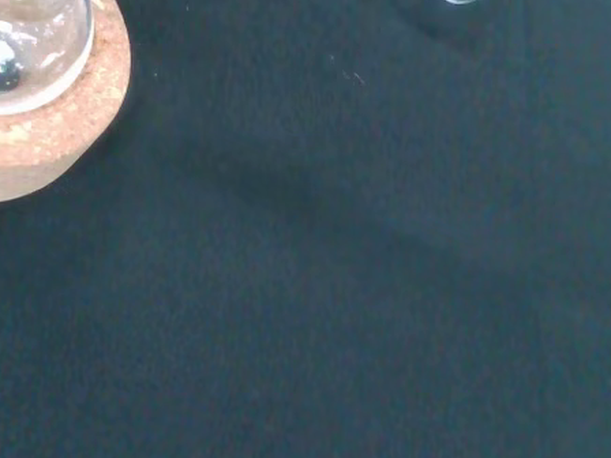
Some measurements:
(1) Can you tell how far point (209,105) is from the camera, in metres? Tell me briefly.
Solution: Roughly 0.283 m from the viewpoint.
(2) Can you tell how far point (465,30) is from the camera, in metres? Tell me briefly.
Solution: Roughly 0.373 m from the viewpoint.
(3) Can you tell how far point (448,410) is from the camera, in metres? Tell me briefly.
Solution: Roughly 0.303 m from the viewpoint.
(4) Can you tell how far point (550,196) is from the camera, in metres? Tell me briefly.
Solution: Roughly 0.371 m from the viewpoint.
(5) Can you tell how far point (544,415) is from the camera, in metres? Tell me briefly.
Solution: Roughly 0.329 m from the viewpoint.
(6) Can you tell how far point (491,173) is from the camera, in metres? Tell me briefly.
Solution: Roughly 0.354 m from the viewpoint.
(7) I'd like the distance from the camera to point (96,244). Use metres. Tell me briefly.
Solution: 0.246 m or so.
